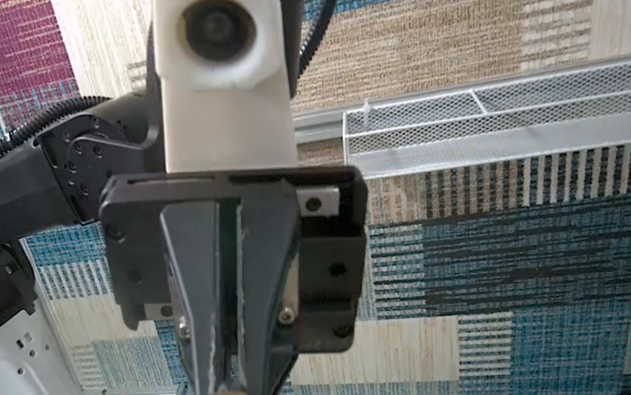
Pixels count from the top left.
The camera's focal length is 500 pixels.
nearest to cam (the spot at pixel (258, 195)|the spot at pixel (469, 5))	The spot at pixel (258, 195)
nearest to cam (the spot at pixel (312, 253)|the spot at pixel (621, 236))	The spot at pixel (312, 253)
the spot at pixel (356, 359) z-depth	77.3 cm
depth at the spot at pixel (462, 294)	72.9 cm
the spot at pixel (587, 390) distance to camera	76.7 cm
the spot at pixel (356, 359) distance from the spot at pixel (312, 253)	61.8 cm
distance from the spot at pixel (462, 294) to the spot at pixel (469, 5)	34.3 cm
